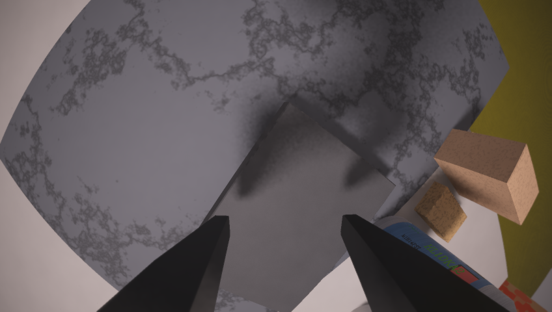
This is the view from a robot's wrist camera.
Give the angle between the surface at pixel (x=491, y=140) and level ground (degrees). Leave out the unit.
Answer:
90
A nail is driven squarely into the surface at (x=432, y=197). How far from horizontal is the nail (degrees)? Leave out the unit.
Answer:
0
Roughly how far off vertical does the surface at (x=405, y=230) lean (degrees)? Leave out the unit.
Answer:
0
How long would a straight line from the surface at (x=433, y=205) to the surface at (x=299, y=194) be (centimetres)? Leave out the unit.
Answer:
13.5
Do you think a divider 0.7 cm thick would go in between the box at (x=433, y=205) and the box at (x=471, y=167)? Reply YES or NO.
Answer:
YES
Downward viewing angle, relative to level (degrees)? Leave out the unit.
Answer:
76
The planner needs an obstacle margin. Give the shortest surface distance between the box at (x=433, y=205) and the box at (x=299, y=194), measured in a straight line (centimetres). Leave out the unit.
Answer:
5.5
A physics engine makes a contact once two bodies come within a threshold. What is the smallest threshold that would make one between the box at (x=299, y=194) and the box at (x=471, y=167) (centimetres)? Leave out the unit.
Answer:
6.0
